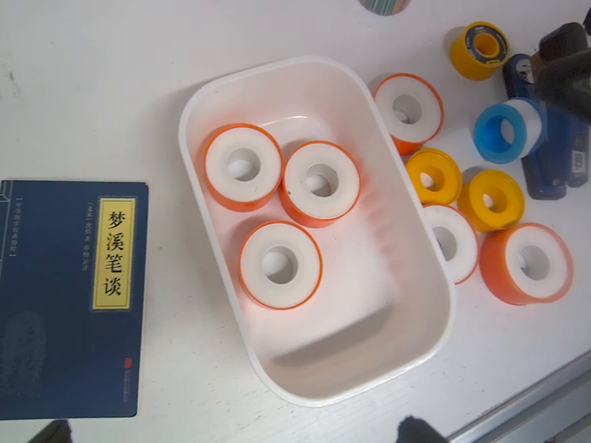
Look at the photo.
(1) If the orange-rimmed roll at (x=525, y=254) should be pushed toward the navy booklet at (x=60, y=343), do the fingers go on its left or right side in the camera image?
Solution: right
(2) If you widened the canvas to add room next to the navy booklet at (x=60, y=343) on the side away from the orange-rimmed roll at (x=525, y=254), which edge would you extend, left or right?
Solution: left
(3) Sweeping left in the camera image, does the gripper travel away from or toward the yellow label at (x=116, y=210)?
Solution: toward
